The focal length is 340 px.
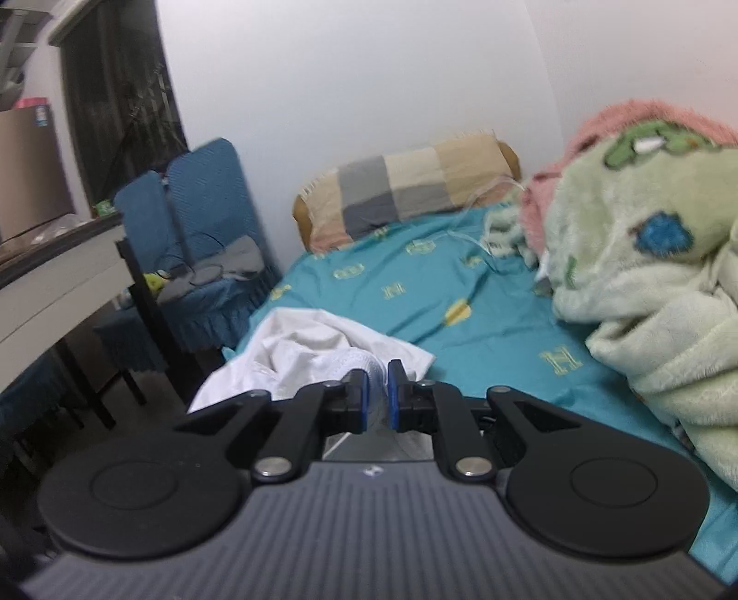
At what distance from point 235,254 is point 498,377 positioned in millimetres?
1136

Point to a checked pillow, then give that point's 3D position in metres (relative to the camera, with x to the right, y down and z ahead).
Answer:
(406, 189), at (0.098, -0.300, 1.032)

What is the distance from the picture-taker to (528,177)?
1.22m

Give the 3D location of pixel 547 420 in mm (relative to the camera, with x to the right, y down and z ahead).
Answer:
(43, 34, 74)

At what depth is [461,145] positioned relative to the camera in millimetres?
1063

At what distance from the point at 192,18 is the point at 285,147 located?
0.83 meters

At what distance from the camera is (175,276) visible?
1204 millimetres

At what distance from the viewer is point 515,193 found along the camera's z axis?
759 millimetres

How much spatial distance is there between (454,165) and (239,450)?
3.613ft

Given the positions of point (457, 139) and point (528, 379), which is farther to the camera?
point (457, 139)

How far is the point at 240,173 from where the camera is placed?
130.4cm

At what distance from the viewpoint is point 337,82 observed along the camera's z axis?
114.4cm

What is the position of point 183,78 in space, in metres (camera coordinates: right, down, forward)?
(-0.850, -0.922, 1.142)

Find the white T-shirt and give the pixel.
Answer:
(304, 350)

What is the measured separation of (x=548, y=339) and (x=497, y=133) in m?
1.03

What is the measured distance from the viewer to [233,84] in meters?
1.16

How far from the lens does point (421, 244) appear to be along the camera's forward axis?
0.86 meters

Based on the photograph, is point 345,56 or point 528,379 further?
point 345,56

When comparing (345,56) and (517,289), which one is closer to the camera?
(517,289)
